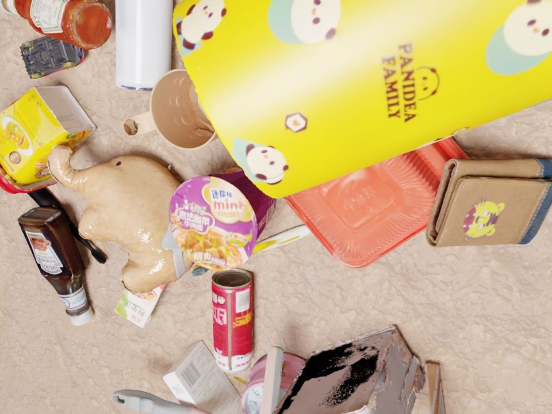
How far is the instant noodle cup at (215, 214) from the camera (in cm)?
62.2
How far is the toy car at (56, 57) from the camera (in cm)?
69.5
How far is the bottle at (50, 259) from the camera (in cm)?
80.0
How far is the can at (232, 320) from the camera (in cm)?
70.3
